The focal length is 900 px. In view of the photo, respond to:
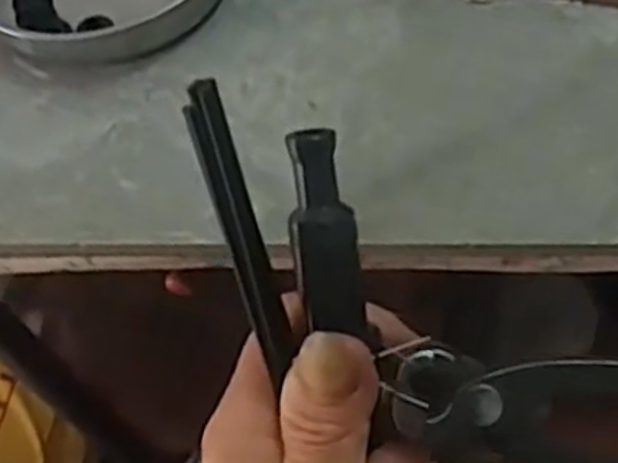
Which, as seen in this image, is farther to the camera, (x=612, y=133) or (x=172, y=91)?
(x=172, y=91)

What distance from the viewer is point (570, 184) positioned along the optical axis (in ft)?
1.28

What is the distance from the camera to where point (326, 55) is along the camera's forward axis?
446mm

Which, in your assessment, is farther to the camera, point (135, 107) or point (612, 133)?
point (135, 107)

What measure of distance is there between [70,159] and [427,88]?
17.0 cm

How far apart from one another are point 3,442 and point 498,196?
77.1 cm

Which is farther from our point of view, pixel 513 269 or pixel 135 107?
pixel 135 107

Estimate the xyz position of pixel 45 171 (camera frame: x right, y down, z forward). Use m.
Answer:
(-0.121, -0.027, 0.432)

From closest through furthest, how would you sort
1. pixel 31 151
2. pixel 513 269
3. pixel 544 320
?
pixel 513 269
pixel 31 151
pixel 544 320

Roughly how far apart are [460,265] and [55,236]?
0.591ft

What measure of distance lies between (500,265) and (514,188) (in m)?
0.04

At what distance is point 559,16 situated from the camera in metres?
0.44

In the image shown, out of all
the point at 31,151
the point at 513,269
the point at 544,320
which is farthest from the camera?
the point at 544,320

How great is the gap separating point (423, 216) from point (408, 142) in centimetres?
4.2

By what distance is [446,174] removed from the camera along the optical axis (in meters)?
0.40

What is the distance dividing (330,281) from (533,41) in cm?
24.0

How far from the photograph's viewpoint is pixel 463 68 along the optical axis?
43.2cm

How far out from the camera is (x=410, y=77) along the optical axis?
0.43 metres

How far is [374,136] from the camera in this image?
1.377 ft

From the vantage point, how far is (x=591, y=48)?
1.403 feet

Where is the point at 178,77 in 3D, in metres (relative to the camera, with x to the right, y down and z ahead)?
(-0.062, -0.075, 0.453)

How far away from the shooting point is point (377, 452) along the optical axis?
260 mm

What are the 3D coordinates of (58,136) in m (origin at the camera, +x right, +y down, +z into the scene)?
(-0.117, -0.044, 0.441)
